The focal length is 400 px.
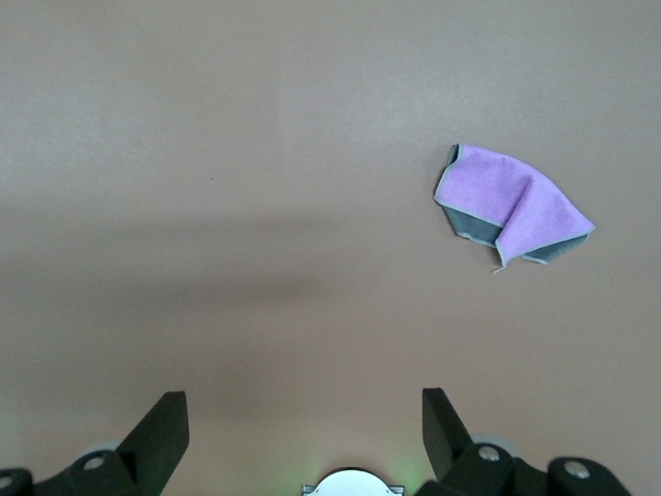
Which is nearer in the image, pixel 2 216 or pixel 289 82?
pixel 289 82

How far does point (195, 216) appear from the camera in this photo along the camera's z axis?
619mm

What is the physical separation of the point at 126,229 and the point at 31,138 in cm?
19.5

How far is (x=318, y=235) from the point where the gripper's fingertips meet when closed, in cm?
45.8

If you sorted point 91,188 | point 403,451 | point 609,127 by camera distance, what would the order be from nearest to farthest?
1. point 609,127
2. point 91,188
3. point 403,451

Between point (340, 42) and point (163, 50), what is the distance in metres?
0.253

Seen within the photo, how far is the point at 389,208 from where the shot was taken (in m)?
0.600

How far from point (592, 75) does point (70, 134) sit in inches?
29.91

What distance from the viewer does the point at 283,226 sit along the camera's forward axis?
2.018 feet

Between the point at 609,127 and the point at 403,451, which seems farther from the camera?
the point at 403,451

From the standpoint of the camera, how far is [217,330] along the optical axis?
658 mm

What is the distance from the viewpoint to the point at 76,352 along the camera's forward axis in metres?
0.682

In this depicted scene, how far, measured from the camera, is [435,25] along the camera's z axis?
0.542m

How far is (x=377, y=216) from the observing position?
60.4 cm

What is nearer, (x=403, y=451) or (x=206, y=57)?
(x=206, y=57)

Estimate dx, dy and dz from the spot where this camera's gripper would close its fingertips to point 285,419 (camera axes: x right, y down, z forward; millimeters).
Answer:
(-71, 232, 522)

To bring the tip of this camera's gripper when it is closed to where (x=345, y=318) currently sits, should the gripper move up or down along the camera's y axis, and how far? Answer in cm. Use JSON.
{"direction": "down", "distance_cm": 5.1}

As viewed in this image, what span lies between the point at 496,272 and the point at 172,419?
56.6 centimetres

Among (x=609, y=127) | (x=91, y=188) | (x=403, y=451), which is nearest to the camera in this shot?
(x=609, y=127)

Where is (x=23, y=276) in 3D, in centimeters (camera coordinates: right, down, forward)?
(-51.5, 4.5, 65.7)

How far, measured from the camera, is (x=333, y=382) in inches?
26.22

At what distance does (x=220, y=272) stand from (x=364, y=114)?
1.074 ft

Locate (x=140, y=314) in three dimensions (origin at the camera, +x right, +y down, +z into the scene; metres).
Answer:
(-0.319, 0.108, 0.660)

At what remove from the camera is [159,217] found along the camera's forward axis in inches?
24.52

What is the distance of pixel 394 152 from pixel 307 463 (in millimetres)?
551

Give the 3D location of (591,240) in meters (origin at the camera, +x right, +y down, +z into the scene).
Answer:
(0.386, -0.014, 0.593)

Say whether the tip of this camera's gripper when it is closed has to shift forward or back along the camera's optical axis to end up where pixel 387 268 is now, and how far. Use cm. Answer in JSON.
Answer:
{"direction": "forward", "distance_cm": 45.6}
